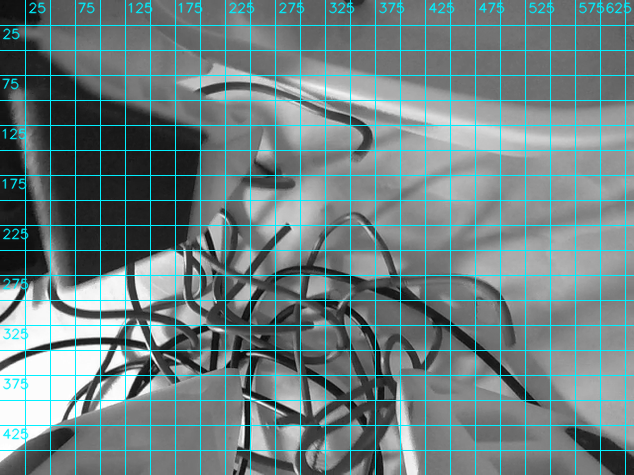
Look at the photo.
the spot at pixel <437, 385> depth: 0.08 meters
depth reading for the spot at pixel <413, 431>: 0.08 meters
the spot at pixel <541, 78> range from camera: 0.12 meters
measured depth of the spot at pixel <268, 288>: 0.14 meters
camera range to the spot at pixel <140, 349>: 0.18 meters
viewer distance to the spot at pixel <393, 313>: 0.14 meters
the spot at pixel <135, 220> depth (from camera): 0.09 meters
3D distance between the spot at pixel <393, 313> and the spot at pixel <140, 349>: 0.12 meters
